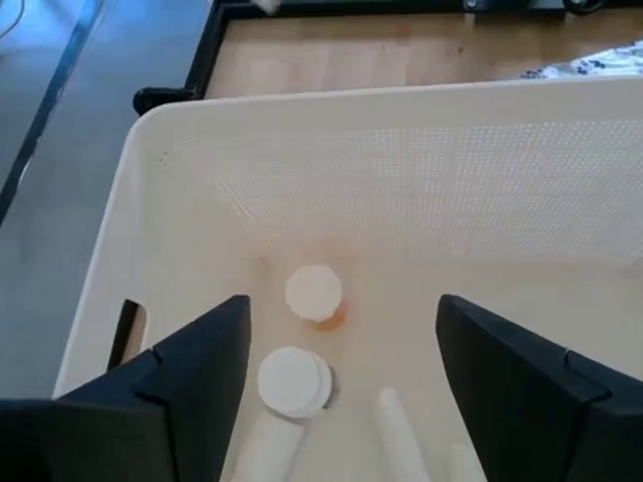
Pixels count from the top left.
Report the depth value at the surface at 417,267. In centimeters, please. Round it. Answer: 40 cm
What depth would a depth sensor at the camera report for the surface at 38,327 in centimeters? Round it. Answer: 133 cm
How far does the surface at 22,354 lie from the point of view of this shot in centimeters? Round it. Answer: 130 cm
